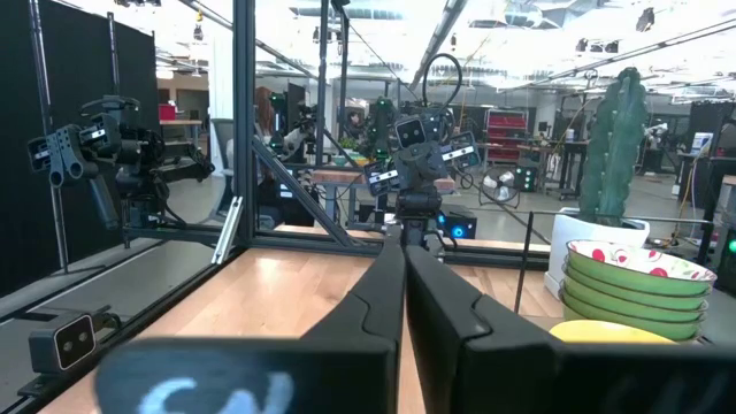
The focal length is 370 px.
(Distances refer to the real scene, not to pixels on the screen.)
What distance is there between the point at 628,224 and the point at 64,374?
2.415 feet

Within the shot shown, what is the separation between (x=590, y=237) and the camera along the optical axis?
54.0cm

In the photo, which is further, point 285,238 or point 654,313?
point 285,238

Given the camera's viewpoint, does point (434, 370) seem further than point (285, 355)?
Yes

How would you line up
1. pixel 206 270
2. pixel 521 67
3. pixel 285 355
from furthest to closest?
pixel 521 67 → pixel 206 270 → pixel 285 355

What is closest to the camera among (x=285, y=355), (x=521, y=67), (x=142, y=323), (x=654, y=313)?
(x=285, y=355)

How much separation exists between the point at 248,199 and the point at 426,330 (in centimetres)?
73.6

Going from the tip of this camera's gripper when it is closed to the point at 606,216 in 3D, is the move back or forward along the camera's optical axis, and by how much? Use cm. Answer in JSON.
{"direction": "forward", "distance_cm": 43.4}

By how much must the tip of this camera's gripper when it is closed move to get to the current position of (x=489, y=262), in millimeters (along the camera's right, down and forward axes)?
(238, 101, 640)

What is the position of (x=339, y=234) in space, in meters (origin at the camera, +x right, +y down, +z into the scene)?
(-0.055, 0.064, 0.779)

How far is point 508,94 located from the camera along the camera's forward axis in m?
4.053

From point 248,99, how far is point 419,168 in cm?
37.2

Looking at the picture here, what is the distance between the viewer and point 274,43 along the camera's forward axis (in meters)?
3.822

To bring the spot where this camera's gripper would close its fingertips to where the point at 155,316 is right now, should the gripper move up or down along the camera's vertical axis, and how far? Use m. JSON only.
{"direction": "down", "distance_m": 0.135}

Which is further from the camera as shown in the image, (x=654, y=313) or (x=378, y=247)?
(x=378, y=247)

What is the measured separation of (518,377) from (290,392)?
2.6cm

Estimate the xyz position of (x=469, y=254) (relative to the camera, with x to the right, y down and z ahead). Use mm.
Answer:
(214, 106, 766)

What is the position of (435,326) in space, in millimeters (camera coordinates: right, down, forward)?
(13, 24, 72)

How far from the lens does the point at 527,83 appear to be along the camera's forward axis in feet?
13.053

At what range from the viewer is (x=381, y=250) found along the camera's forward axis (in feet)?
2.524

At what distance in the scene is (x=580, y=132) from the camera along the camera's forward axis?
3908 millimetres

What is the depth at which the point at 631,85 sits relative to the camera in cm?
50.7

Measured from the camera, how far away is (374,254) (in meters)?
0.773

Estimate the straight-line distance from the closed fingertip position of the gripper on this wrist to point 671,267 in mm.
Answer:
390

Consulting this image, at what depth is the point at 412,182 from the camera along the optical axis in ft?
1.949

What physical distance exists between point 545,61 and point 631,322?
166.50 inches

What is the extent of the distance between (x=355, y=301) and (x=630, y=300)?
13.89 inches
